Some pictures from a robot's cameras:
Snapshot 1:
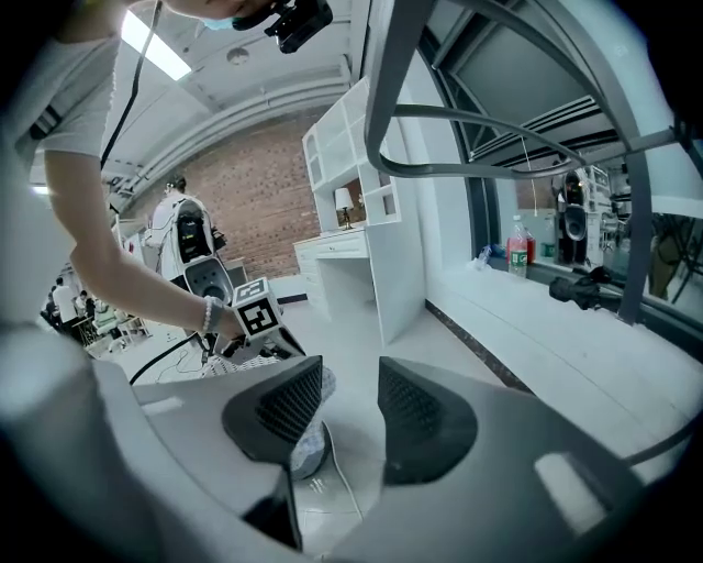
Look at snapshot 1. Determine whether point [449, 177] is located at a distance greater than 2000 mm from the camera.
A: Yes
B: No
B
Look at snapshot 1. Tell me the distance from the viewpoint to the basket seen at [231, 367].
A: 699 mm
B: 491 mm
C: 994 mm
B
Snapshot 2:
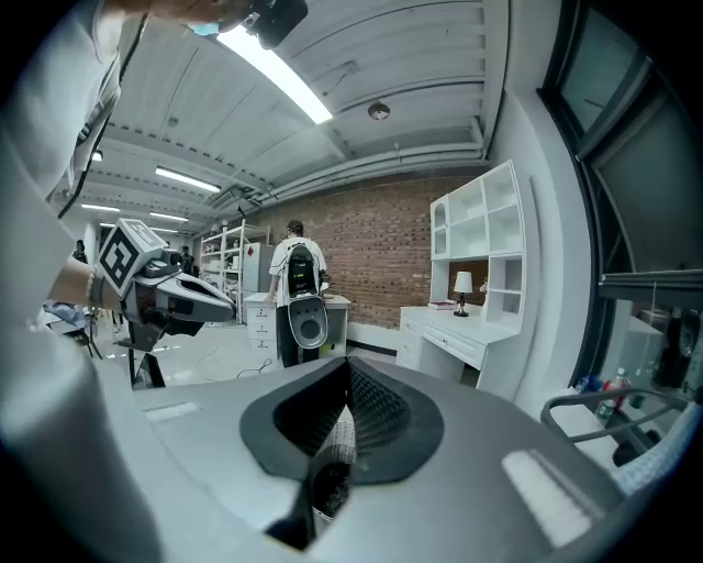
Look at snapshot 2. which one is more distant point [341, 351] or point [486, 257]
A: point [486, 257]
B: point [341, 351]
B
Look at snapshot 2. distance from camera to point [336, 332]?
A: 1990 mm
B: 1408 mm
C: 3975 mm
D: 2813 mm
A
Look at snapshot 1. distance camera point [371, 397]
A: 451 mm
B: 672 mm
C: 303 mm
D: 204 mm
B
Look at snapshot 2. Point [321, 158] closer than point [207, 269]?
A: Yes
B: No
A
